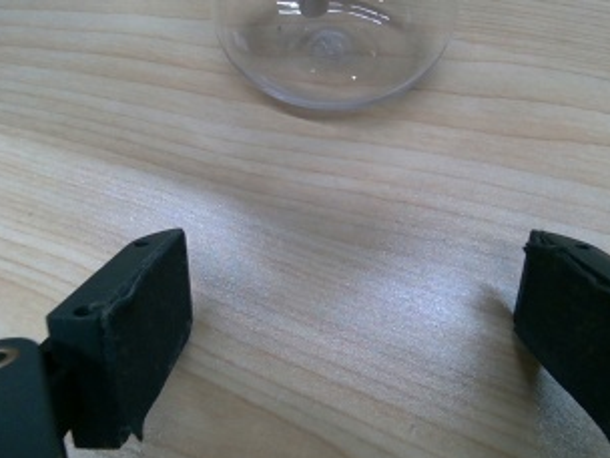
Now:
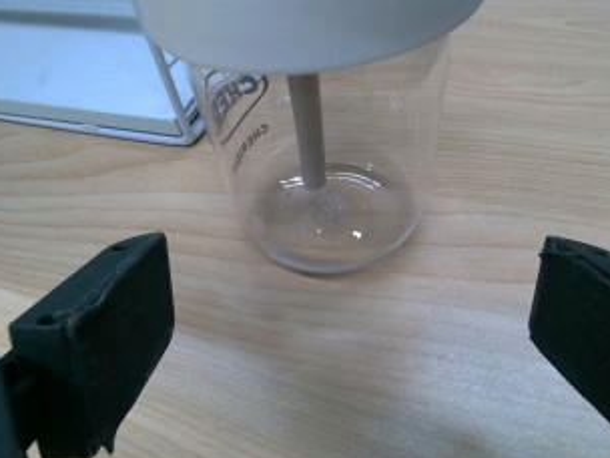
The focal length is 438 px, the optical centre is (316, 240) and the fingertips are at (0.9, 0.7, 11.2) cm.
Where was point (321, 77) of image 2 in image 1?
out of view
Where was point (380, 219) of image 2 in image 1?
[386, 61]
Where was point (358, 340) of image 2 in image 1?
[358, 189]
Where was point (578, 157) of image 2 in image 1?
out of view
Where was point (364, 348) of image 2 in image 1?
[365, 198]
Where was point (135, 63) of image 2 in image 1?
out of view
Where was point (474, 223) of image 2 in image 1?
[498, 73]
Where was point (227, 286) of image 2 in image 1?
[201, 123]
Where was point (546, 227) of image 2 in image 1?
[581, 83]
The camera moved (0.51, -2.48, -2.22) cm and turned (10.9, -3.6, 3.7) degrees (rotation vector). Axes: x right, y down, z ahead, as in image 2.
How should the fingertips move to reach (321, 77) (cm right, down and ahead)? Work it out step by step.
In image 1: out of view, so can't triangulate
Depth ~ 10.8 cm
Right of the camera = (x - centre x) * depth / focal length = (321 - 316) * 10.8 / 438 = 0.1 cm
Down from the camera = (y - centre y) * depth / focal length = (77 - 240) * 10.8 / 438 = -4.0 cm
Offset = (right, down, depth) - fingertips = (0.1, -4.0, 10.8) - (0.9, 0.7, 11.2) = (-0.8, -4.7, -0.4) cm
If I closed now, would that point be between the fingertips? no
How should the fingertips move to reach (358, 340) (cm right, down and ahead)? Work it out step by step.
In image 1: (358, 189)
Lens distortion: small
Without the rotation = (358, 189) rotated by (-10.9, 3.6, -3.7) degrees = (385, 269)
Disparity in y = 269 - 340 = -71 px
Pixels from centre = 269 - 240 = 29 px
Depth = (focal length * move down - pixels from centre * move ahead) / disparity = (438 * (-2.48) - 29 * (-2.22)) / (-71) = (-1086.24 - (-64.38)) / (-71) = -1021.86 / (-71) = 14.4 cm
Right of the camera = (x - centre x) * depth / focal length = (358 - 316) * 14.4 / 438 = 1.4 cm
Down from the camera = (y - centre y) * depth / focal length = (340 - 240) * 14.4 / 438 = 3.3 cm
Offset = (right, down, depth) - fingertips = (1.4, 3.3, 14.4) - (0.9, 0.7, 11.2) = (0.5, 2.6, 3.2) cm
If I closed now, would that point be between the fingertips? no
